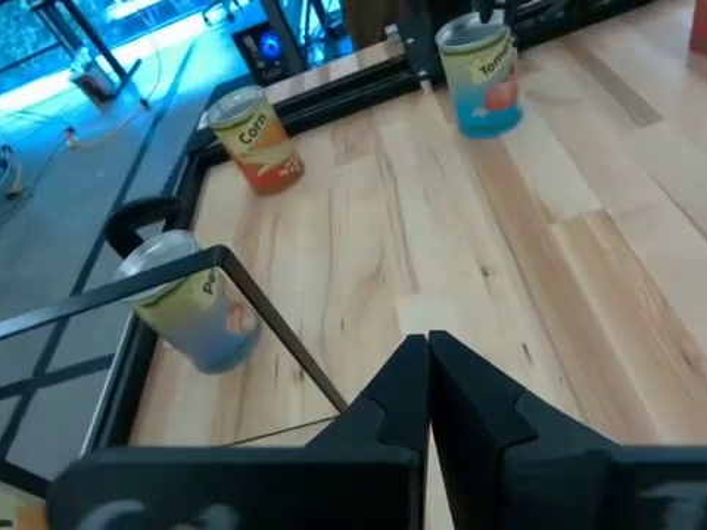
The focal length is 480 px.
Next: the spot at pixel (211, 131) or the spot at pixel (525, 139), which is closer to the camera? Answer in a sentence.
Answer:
Depth-wise, of the spot at pixel (211, 131) and the spot at pixel (525, 139), the nearer is the spot at pixel (525, 139).
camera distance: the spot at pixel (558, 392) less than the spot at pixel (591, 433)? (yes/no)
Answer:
no
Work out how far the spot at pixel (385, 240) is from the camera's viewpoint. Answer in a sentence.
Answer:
In this image, the depth of the spot at pixel (385, 240) is roughly 16.9 inches.
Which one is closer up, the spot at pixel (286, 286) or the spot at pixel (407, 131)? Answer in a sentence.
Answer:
For the spot at pixel (286, 286) versus the spot at pixel (407, 131), closer to the camera is the spot at pixel (286, 286).
